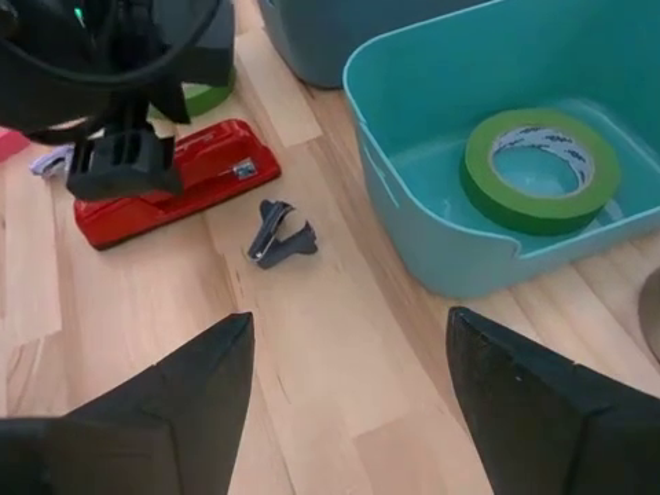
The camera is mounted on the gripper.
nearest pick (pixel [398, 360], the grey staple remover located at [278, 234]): pixel [398, 360]
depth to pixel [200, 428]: 65 mm
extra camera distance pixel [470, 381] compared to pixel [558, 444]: 26 mm
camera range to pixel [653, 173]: 384 mm
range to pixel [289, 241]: 358 mm
